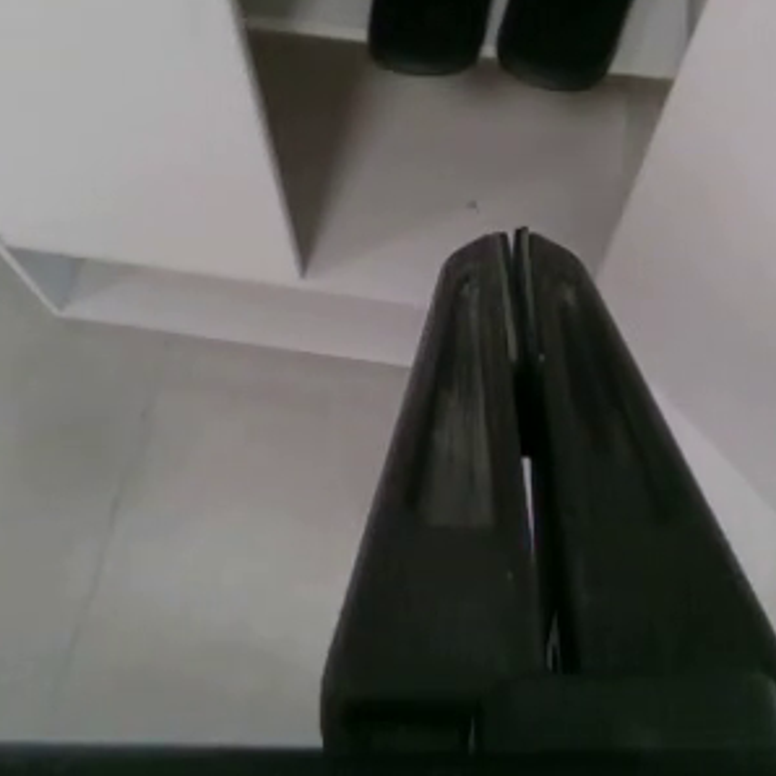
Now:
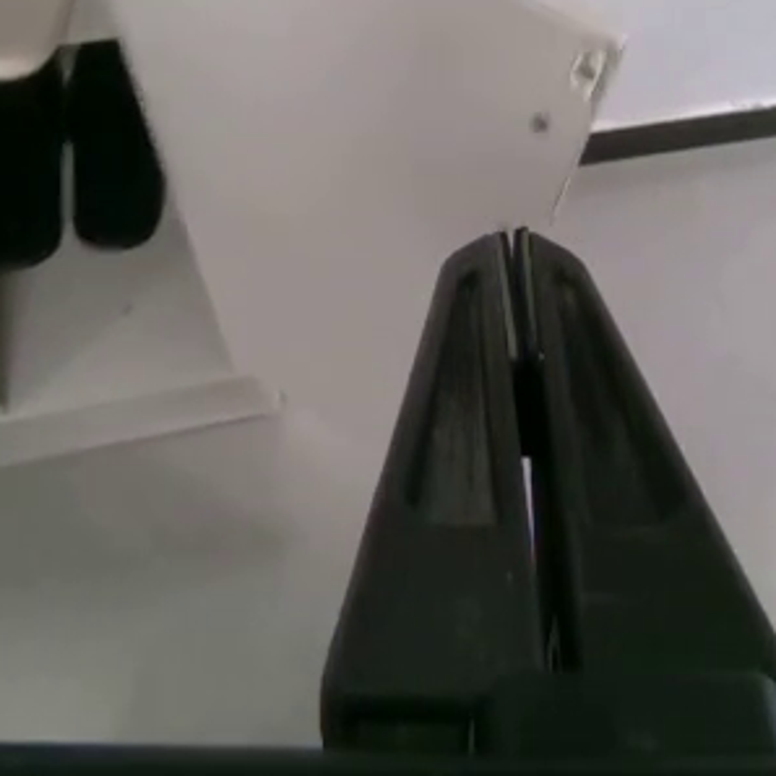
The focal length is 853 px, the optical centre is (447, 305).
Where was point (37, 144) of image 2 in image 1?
out of view
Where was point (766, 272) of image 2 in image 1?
out of view
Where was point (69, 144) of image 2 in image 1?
out of view
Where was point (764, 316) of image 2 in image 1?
out of view
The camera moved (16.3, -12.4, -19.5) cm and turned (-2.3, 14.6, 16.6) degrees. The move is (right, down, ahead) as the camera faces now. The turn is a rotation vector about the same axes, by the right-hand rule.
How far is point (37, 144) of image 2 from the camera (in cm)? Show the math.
Same point in image 1: out of view, so can't triangulate
Depth ≈ 78.4 cm
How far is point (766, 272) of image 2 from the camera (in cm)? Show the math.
Same point in image 1: out of view, so can't triangulate
Depth ≈ 121.6 cm
